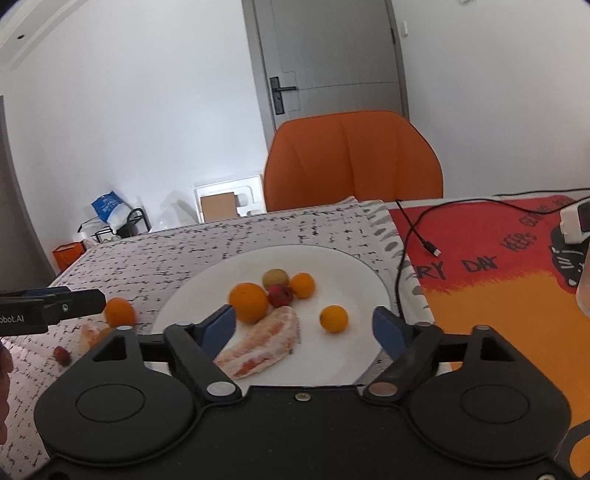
**Question:** How long would a straight line from the small yellow-orange fruit seen at (334, 318) to the brownish round fruit seen at (275, 278) be in centimetres? Just the number.
**Answer:** 8.4

**Question:** How long would a straight line from the red-orange mat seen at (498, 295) to the white plate seen at (343, 266) be in centimetres? Just the number.
**Answer:** 17.5

**Question:** Not the length, the width: how wide is the small yellow-orange fruit seen at (334, 318) in centimetres? Just the number.
**Answer:** 2.4

**Question:** the depth at the small yellow-orange fruit seen at (334, 318) in centimetres? Just the number.
**Answer:** 21.8

